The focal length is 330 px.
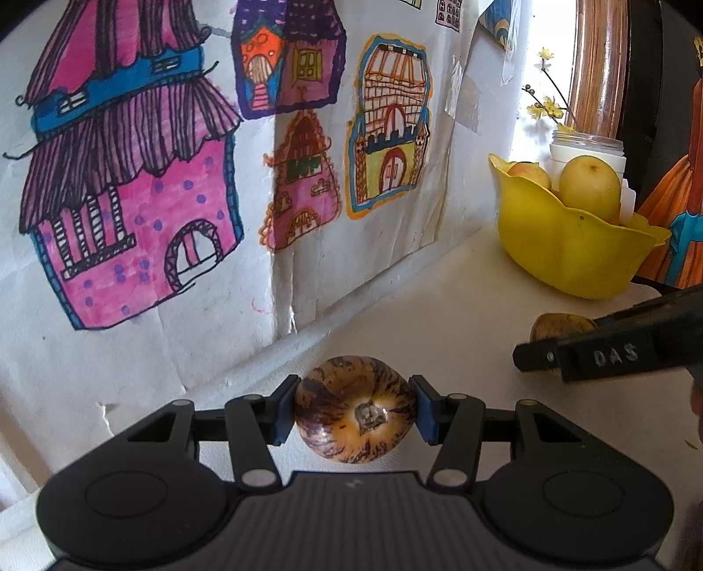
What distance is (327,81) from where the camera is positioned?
11.5cm

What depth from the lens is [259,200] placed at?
11.6cm

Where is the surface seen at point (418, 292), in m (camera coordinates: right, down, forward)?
(0.052, -0.010, 0.261)

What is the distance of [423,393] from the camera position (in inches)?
4.71

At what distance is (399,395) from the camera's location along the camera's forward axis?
0.410ft

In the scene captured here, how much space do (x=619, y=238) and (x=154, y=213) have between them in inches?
11.94

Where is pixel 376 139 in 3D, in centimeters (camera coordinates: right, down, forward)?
(1.2, -8.8, 15.8)

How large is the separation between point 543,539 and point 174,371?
12.9cm

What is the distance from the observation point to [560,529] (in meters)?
0.038

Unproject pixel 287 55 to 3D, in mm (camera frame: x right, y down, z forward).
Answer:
(-25, -93, 93)

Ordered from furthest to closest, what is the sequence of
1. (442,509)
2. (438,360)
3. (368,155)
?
(438,360) → (368,155) → (442,509)

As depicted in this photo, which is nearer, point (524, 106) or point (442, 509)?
point (442, 509)

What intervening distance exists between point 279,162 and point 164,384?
0.321ft

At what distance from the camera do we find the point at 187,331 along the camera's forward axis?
114 mm

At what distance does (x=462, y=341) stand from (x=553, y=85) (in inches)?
14.31

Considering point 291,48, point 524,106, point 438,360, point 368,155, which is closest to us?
point 291,48

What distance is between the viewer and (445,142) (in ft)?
0.733

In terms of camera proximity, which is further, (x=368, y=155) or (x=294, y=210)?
(x=368, y=155)

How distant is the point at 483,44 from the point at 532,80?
0.129 metres

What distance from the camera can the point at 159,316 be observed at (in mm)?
103

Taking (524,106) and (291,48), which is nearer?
(291,48)

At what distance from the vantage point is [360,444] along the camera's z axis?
11.8 centimetres

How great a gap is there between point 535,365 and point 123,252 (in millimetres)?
202
